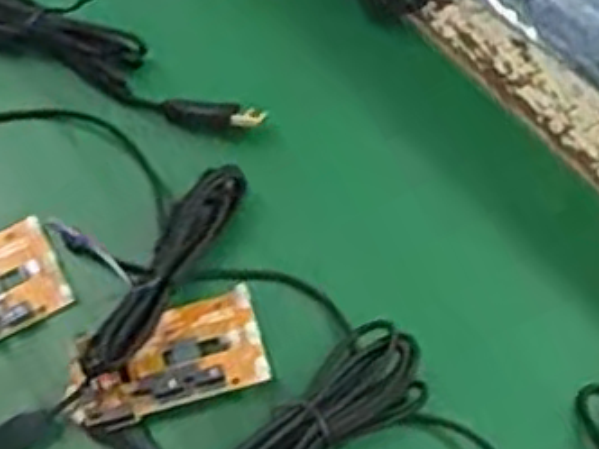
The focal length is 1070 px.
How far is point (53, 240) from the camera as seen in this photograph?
0.477 metres

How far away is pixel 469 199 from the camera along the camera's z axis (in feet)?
1.703

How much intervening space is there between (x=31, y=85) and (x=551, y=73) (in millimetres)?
242

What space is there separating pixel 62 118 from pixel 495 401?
244mm

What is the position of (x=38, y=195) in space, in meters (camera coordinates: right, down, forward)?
(-0.128, -0.014, 0.522)

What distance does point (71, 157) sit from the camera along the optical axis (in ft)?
1.713

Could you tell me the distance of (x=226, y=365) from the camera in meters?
0.442

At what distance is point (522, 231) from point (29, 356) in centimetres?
25.0

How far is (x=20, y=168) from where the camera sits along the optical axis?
521 millimetres

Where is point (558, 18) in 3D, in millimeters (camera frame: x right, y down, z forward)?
(119, -95, 494)

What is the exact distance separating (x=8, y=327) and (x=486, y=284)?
22.4 centimetres

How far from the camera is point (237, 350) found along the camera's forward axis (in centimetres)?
44.6

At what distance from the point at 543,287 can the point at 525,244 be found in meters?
0.022

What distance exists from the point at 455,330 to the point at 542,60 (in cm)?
13.5

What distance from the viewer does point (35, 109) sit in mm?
498

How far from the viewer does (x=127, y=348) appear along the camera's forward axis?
433mm

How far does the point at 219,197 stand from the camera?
0.466m

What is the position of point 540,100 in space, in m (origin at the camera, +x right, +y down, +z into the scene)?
(0.110, -0.057, 0.488)
